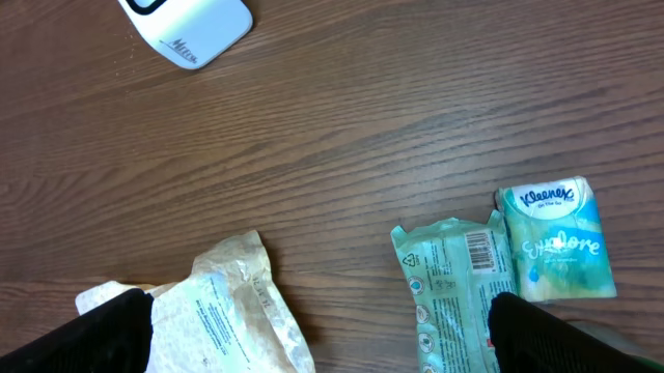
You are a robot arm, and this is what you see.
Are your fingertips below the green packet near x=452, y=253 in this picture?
Yes.
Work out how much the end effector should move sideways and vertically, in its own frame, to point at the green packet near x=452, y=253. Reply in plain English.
It's 0.085 meters to the right and 0.068 meters down.
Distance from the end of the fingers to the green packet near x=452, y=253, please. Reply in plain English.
0.162 meters, roughly.
